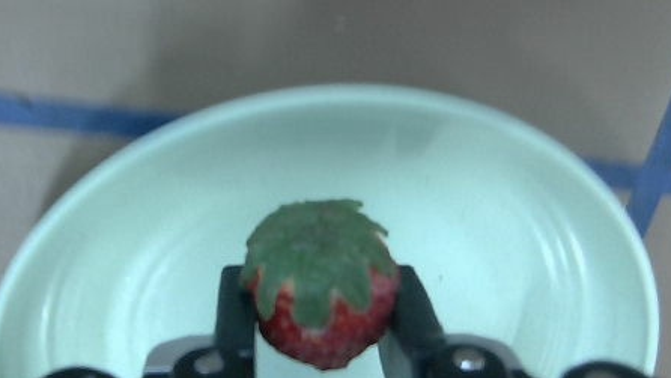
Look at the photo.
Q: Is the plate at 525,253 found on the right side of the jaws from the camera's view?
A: Yes.
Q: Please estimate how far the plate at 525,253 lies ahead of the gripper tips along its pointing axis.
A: About 5.6 centimetres.
